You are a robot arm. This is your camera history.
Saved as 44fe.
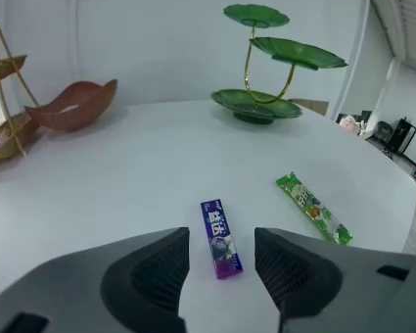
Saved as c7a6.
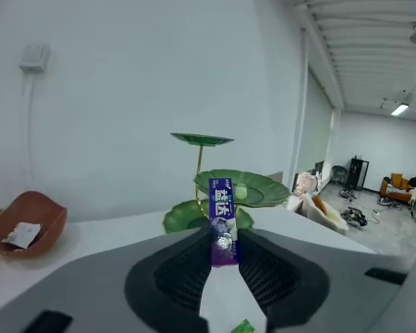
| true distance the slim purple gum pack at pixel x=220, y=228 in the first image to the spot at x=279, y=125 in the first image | 328 mm |
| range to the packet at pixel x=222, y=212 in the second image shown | 115 mm |
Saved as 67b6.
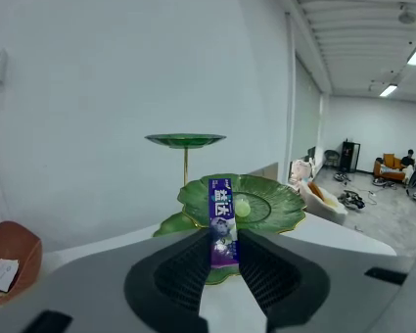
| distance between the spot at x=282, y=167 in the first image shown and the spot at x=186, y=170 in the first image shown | 152 mm |
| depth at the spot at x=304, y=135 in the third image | 2501 mm |
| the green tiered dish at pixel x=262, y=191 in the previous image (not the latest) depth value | 325 mm |
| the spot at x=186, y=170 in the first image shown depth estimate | 212 mm |
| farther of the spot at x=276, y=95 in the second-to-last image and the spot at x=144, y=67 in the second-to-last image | the spot at x=276, y=95 in the second-to-last image |
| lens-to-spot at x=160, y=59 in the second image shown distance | 487 mm |
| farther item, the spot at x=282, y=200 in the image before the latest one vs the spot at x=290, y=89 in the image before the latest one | the spot at x=290, y=89 in the image before the latest one |
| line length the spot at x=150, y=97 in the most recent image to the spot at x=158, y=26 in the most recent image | 282 mm |
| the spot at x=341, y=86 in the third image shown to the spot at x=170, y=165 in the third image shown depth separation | 2407 mm |
